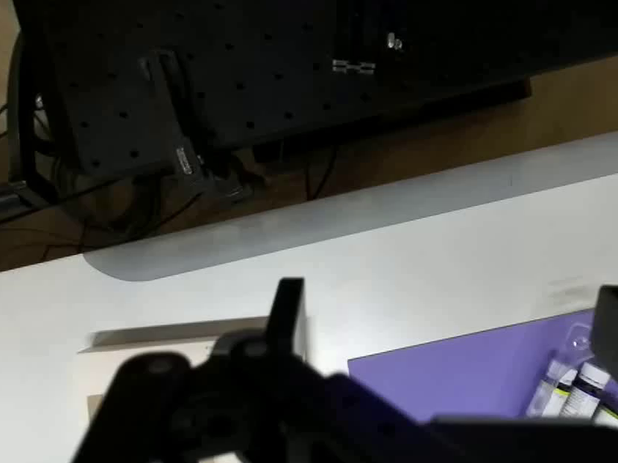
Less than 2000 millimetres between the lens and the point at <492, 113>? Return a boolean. True
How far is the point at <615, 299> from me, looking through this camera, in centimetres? About 14.1 centimetres.
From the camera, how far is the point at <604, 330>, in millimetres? Roughly 147 millimetres.
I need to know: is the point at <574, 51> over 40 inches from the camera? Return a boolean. False
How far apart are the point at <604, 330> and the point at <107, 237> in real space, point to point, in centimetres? 128.8 centimetres
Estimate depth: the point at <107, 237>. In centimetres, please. Approximately 130.8 centimetres.
